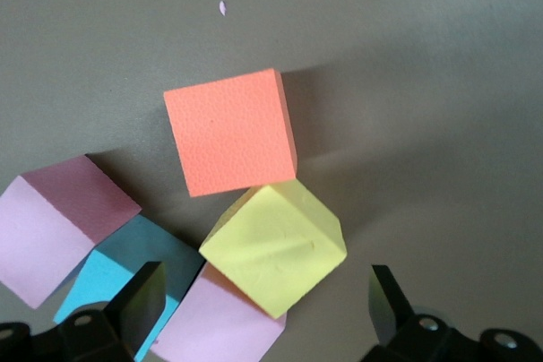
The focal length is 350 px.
If the purple block at (x=60, y=209) tows the orange block at (x=229, y=124) behind it, which way is the pair heading in the image, left or right?
1. right
2. left
2
The purple block at (x=60, y=209) would end up on which side, left or right, if the picture were turned through 360°?
1. left
2. right
1
